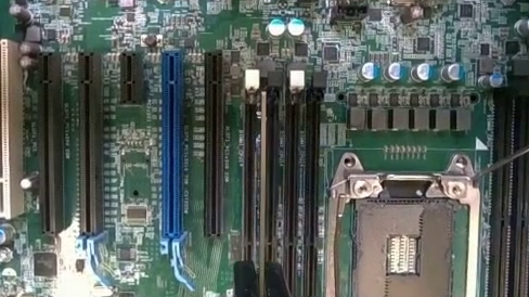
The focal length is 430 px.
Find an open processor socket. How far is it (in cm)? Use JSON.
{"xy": [404, 253], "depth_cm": 21.4}
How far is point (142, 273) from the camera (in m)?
0.218
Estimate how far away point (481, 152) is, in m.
0.212
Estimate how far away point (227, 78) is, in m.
0.213
